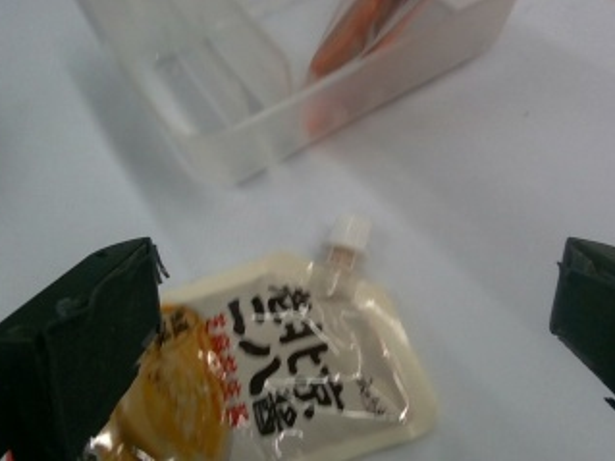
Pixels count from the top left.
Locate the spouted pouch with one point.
<315, 375>

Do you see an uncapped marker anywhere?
nope

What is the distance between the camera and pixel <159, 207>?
22.9 cm

